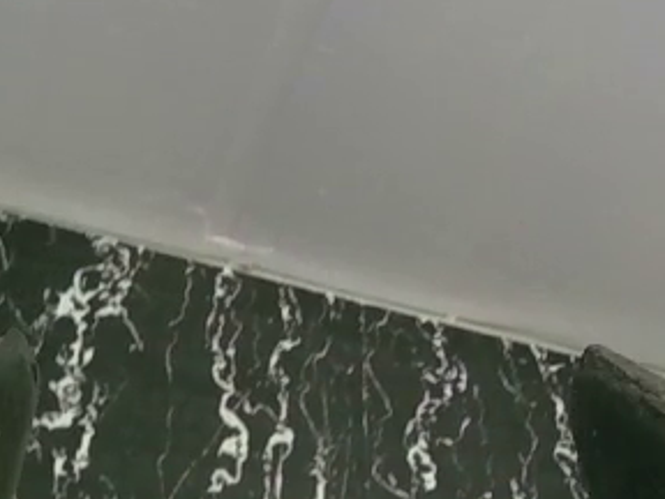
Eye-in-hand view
How far is pixel column 361, row 100 from me, looking through this camera?
Answer:
784 mm
Tell me if pixel column 305, row 426 is beyond 1600 mm from the camera. Write 1 for yes and 0 for no.
Answer:
0
What's the camera's distance to pixel column 273, row 68?
Answer:
759 mm
i need the depth for pixel column 511, row 12
Answer:
735 mm
